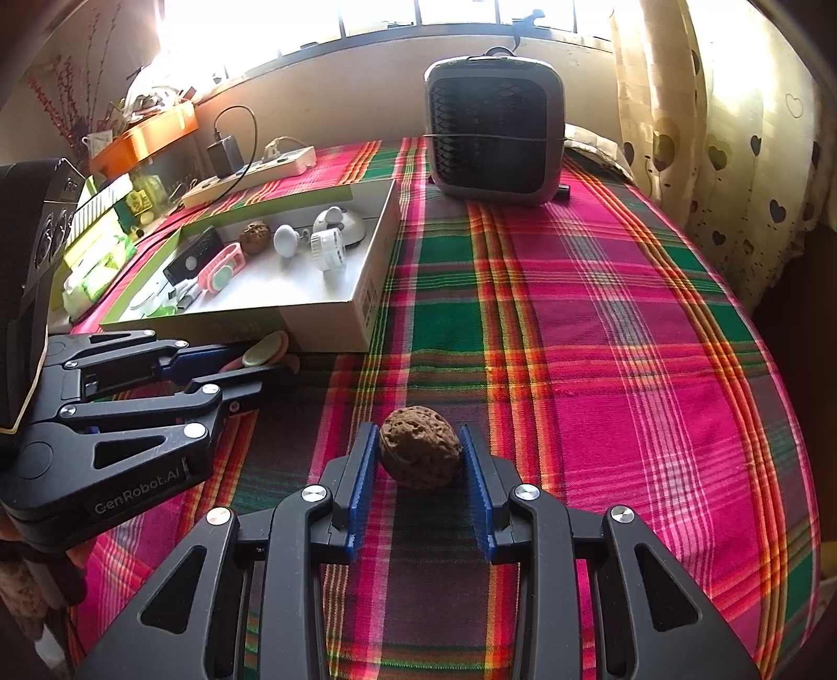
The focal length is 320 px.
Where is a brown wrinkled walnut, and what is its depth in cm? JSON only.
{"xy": [419, 444], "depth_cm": 10.0}
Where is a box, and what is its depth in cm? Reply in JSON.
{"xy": [327, 310], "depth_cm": 13.8}
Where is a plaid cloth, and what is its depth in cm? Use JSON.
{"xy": [574, 329], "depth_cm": 15.6}
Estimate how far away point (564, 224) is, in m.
0.225
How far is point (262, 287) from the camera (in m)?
0.210
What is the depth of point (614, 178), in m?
0.303
